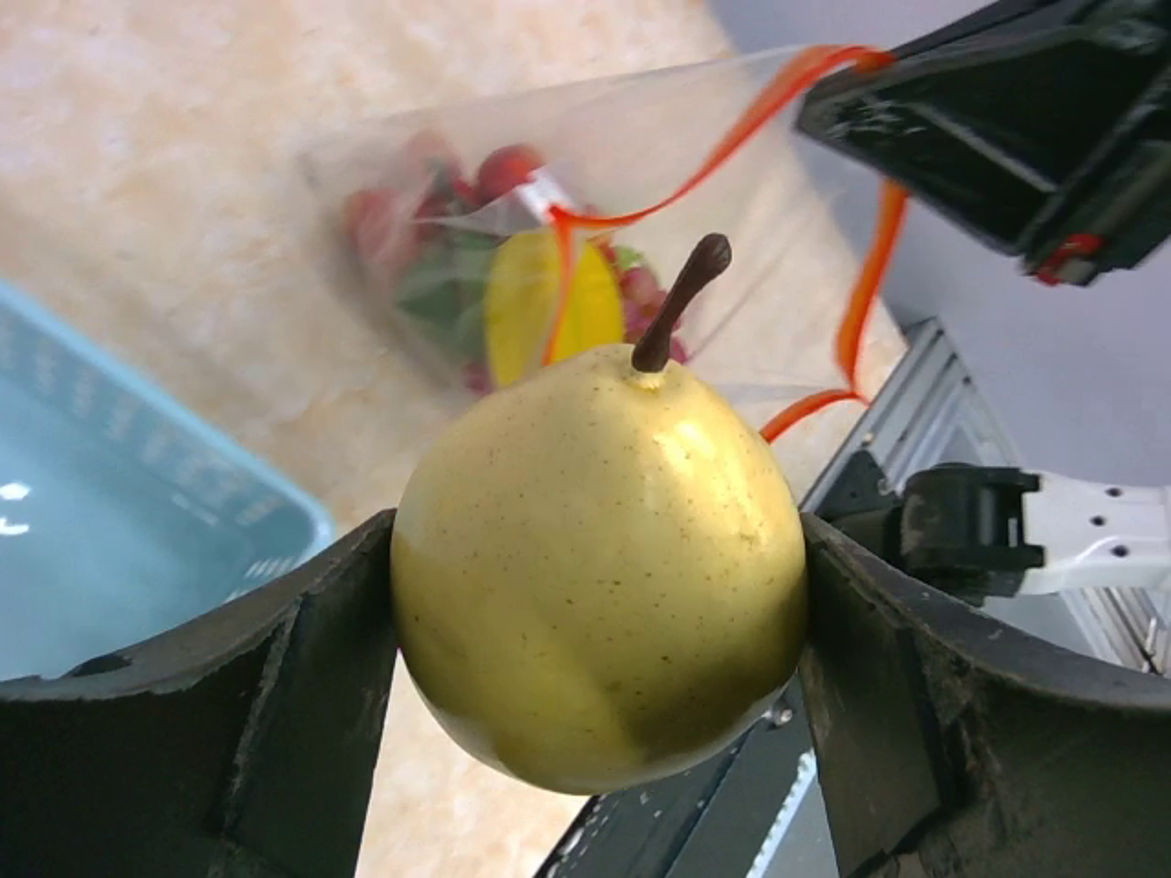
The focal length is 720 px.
Does the yellow pear surpass 3 cm in width? Yes or no?
yes
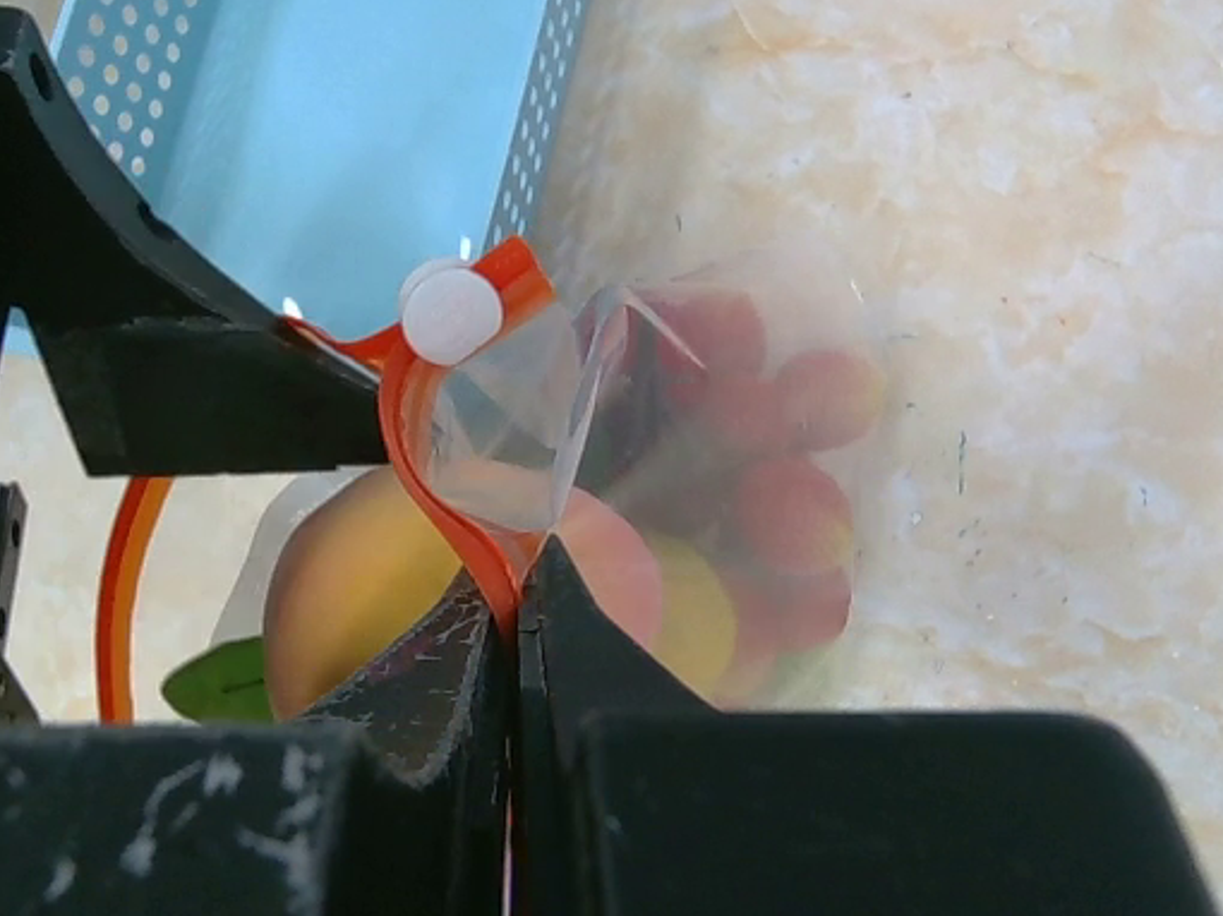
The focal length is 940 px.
Does the peach at (830, 389) surpass 6.3 cm in width? Yes or no?
no
